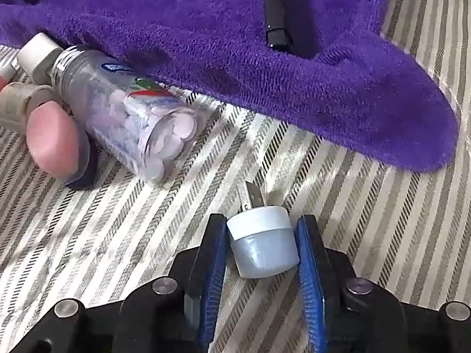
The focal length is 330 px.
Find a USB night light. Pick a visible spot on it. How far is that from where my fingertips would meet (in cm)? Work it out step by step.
Where the fingertips would meet: pixel (265, 230), depth ≈ 12.9 cm
USB night light: pixel (264, 242), depth ≈ 10.6 cm
Ahead = object depth - fingertip depth = 10.6 - 12.9 = -2.3 cm
Right of the fingertips ≈ 0.0 cm
Down from the fingertips ≈ -0.2 cm
Straight-line distance = √(ahead² + right² + down²) = √((-2.3)² + 0.0² + (-0.2)²) = 2.3 cm
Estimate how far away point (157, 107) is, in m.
0.121
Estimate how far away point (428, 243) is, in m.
0.120
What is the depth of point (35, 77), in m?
0.147
